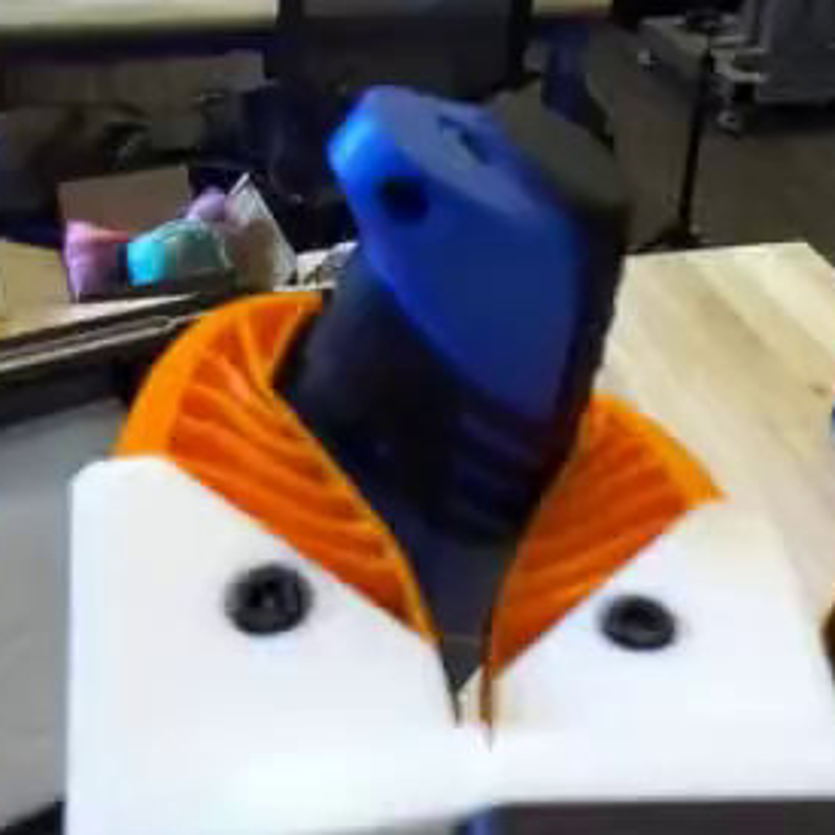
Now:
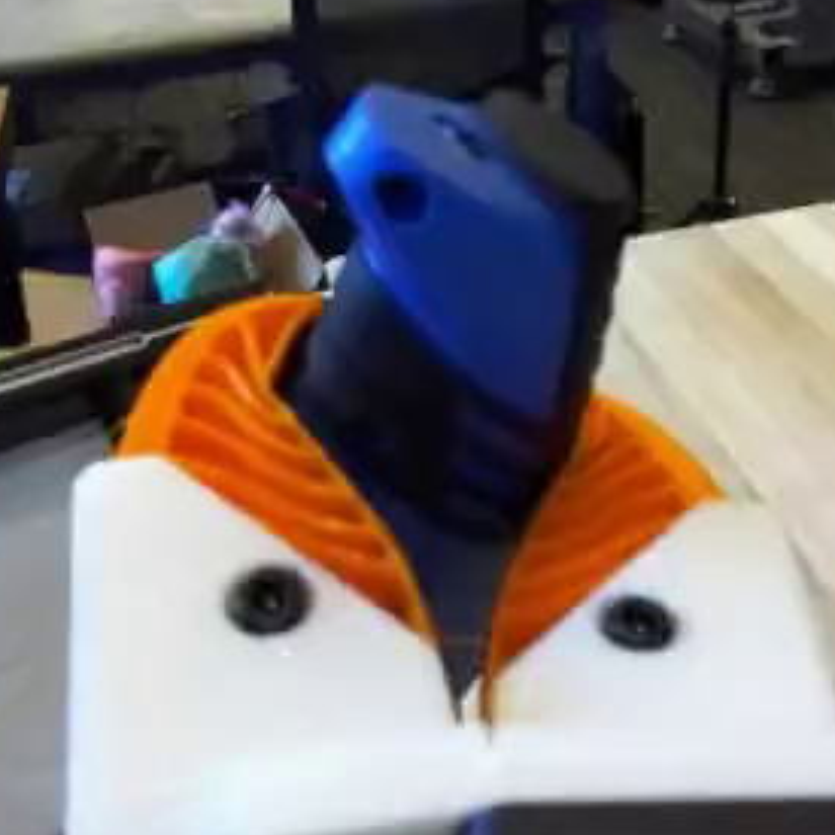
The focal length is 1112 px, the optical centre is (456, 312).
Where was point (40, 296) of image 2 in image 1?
[9, 265]
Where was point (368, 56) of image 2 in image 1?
[350, 54]
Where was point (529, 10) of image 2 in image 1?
[514, 24]
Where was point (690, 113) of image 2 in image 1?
[658, 140]
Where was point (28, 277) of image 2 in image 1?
out of view
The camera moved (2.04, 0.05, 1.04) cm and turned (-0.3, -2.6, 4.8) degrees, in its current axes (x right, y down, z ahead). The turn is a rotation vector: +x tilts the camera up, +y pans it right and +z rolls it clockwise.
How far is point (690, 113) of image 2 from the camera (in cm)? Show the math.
In image 1: (658, 140)
Lens distortion: small
Corrected for the turn = (658, 140) rotated by (0.3, 2.6, -4.8) degrees = (695, 114)
Parallax in x = 695 - 690 = 5 px, too small to triangulate
Estimated depth ≈ 376.5 cm
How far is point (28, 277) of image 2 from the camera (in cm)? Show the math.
In image 1: out of view, so can't triangulate
Estimated depth ≈ 120.3 cm
